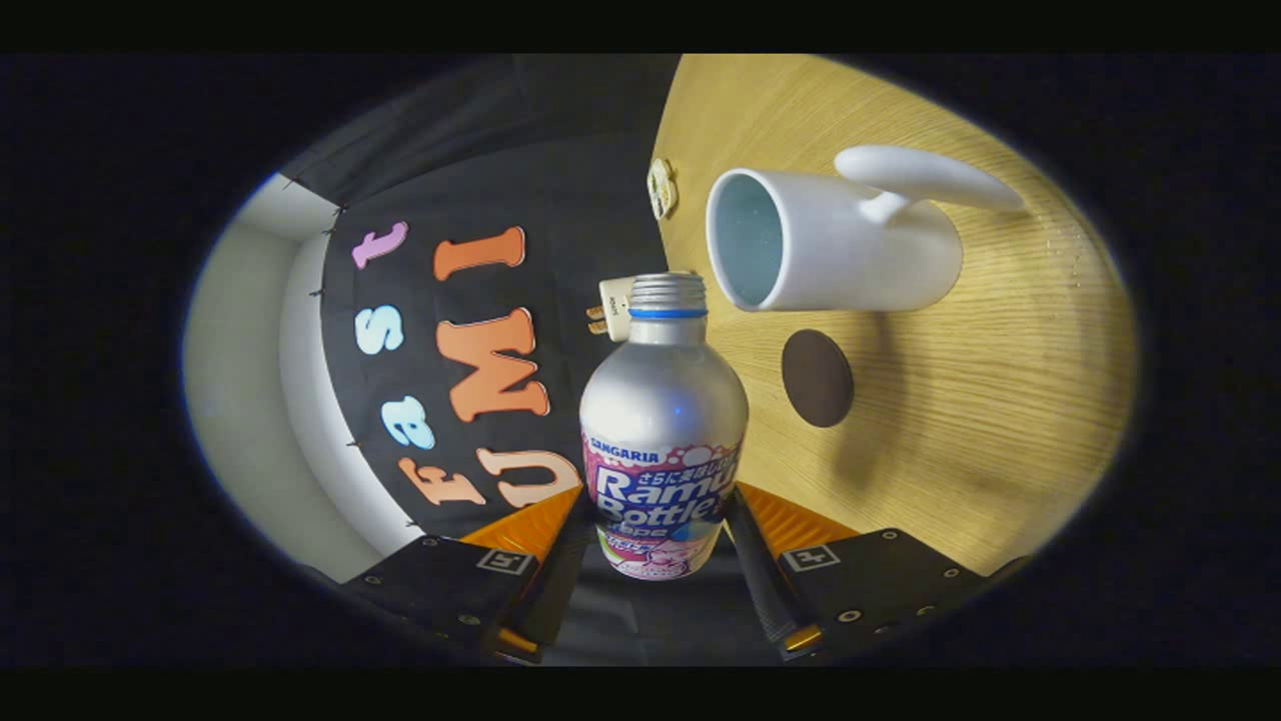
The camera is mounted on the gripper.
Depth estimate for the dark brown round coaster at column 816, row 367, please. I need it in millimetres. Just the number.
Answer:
254
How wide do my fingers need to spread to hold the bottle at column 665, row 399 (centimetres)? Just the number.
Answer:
5.9
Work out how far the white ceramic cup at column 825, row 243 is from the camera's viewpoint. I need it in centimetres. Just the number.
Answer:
9.4
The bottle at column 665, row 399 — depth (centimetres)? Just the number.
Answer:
10.1
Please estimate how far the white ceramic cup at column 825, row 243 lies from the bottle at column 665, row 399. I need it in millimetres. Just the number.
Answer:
83
